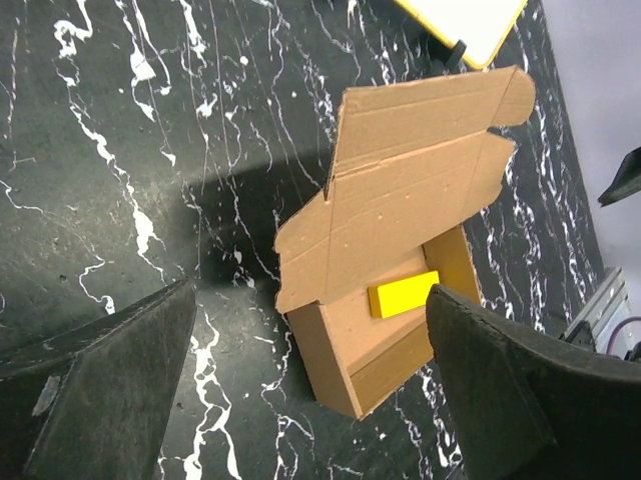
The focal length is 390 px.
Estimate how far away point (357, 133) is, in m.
0.209
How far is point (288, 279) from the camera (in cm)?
22.5
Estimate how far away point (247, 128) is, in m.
0.303
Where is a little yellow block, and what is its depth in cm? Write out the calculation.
Location: (402, 295)
Edges: (401, 279), (409, 310)
Span in the image = sqrt((409 - 401)^2 + (310 - 279)^2) = 32 px
Actual span ≈ 3.0 cm
Distance from the camera = focal length * actual span / span in the image = 390 * 3.0 / 32 = 36.6 cm
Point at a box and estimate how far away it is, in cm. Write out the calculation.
Location: (419, 162)
Edges: (338, 410), (430, 79)
Span in the image = sqrt((430 - 338)^2 + (410 - 79)^2) = 344 px
Actual span ≈ 23.5 cm
Distance from the camera = focal length * actual span / span in the image = 390 * 23.5 / 344 = 26.6 cm
